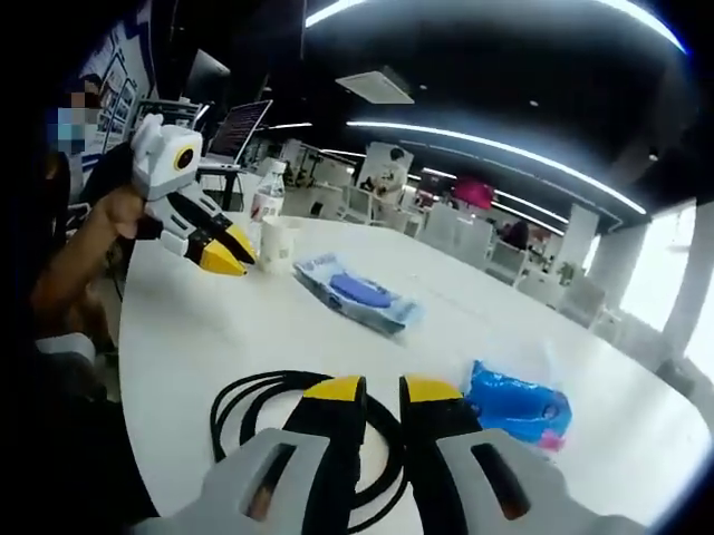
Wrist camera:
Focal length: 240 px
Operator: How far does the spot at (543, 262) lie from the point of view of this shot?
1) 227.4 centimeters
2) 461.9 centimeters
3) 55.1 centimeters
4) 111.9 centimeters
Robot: 2) 461.9 centimeters
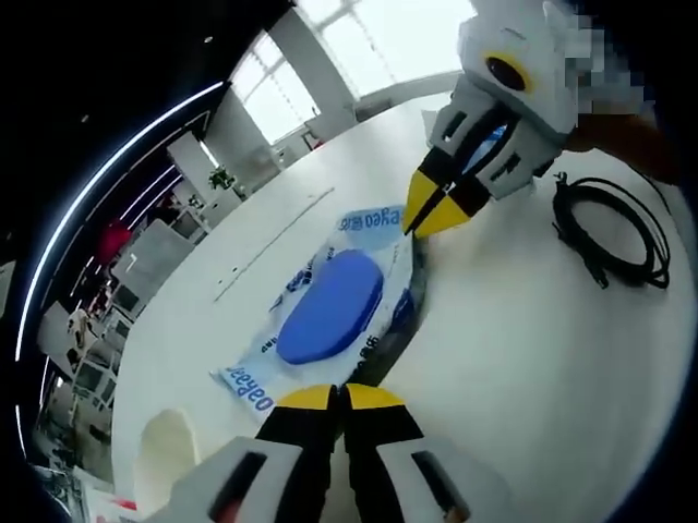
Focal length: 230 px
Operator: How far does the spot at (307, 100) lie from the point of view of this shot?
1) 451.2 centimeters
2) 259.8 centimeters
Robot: 2) 259.8 centimeters
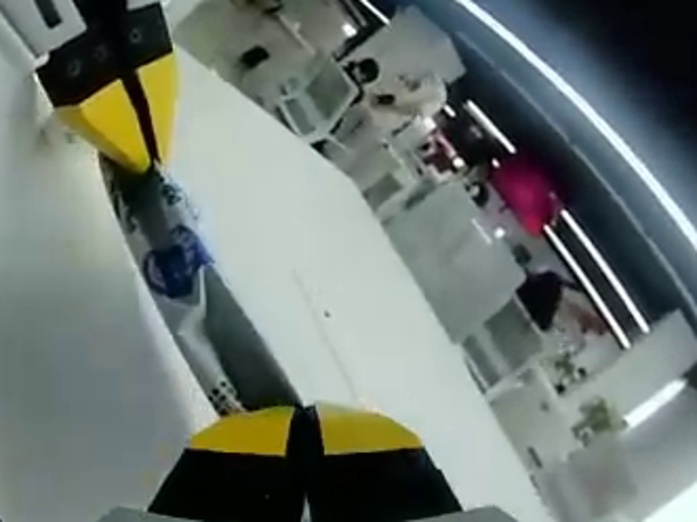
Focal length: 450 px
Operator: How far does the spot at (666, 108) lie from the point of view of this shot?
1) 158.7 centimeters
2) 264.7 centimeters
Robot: 2) 264.7 centimeters
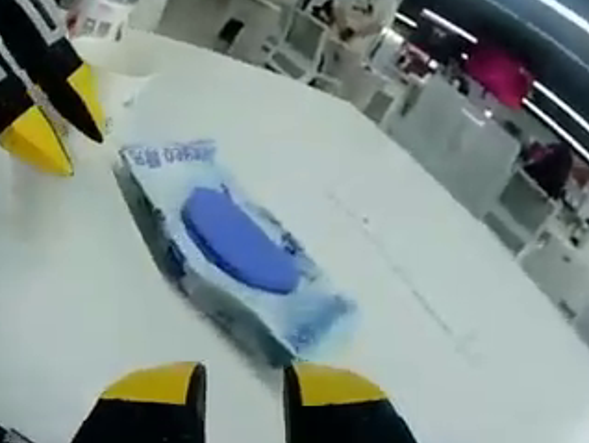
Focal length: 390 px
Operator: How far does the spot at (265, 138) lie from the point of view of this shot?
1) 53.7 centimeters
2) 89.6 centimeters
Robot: 1) 53.7 centimeters
